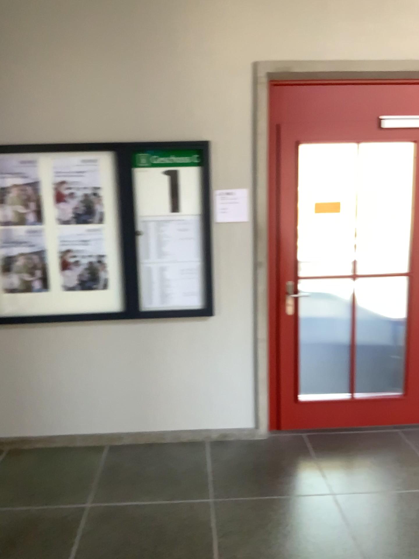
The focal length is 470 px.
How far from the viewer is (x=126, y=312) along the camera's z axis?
311 cm

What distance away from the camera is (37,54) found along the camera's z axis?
2840mm

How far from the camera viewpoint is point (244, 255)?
3.10 metres

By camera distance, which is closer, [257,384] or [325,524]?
[325,524]

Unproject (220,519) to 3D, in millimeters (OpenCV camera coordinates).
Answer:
(61, 1272, 2430)

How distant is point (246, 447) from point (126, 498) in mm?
881

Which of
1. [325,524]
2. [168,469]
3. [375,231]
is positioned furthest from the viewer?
[375,231]

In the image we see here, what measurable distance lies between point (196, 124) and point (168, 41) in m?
0.52

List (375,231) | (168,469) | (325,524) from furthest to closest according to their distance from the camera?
(375,231)
(168,469)
(325,524)

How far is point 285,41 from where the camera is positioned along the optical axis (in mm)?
2900

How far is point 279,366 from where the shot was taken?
330 centimetres

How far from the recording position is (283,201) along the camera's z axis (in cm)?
312

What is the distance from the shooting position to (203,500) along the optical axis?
2588 mm

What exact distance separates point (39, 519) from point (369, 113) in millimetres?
3078

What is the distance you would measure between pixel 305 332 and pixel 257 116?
1.47 meters

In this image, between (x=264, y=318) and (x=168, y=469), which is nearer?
(x=168, y=469)

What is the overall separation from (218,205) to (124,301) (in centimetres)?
88

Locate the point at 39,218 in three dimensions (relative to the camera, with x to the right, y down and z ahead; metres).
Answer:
(-1.08, -0.35, 2.99)

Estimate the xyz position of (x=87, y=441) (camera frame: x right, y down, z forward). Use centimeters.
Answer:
(-82, 114, 320)

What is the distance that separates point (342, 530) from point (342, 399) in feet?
3.65

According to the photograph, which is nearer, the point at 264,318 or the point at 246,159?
the point at 246,159

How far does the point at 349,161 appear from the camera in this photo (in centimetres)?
308

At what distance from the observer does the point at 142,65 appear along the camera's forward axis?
288cm
